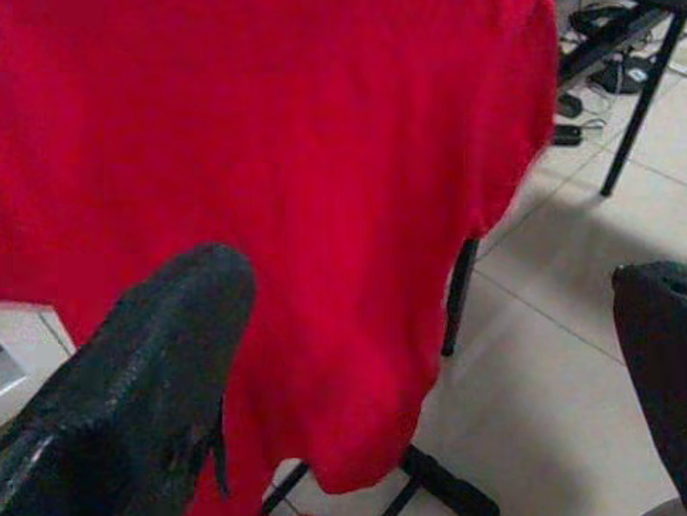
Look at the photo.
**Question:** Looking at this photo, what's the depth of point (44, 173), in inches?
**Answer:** I'd estimate 13.6 in.

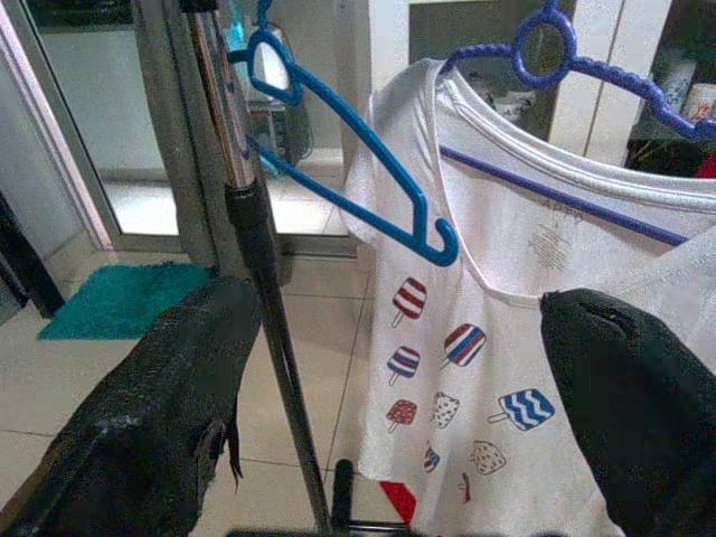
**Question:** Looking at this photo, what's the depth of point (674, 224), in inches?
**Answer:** I'd estimate 10.6 in.

